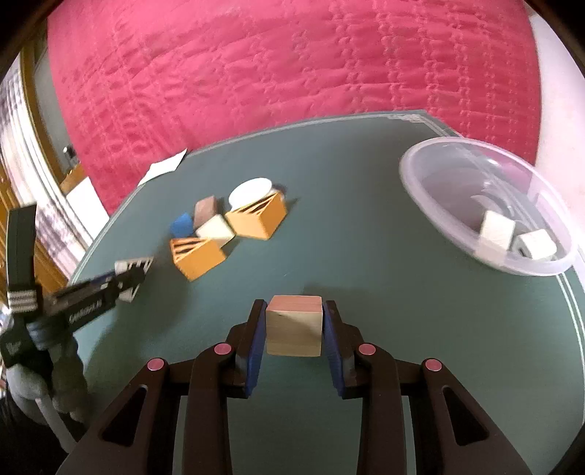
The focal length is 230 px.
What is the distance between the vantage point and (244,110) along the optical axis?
478mm

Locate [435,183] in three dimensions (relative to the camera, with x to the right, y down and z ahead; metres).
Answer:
(0.162, -0.072, 0.214)

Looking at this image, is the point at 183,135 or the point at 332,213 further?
the point at 183,135

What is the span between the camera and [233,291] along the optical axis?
185 millimetres

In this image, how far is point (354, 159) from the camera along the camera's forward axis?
294mm

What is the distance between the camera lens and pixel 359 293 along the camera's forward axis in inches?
6.15

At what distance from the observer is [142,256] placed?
0.260 meters

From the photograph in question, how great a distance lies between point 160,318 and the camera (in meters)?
0.181

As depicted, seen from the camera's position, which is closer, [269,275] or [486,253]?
[486,253]

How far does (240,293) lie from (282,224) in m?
0.085

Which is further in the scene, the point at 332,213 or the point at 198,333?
the point at 332,213

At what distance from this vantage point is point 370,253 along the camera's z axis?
178 millimetres

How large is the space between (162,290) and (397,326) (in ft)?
0.723

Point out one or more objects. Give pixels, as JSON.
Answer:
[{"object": "clear plastic bowl", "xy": [439, 190]}]

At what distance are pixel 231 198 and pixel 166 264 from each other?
0.361ft

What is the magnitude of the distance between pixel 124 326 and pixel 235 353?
20.0 centimetres

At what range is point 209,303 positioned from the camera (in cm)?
18.2

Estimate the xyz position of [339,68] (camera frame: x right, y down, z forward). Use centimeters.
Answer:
(10.5, -40.6, 38.5)
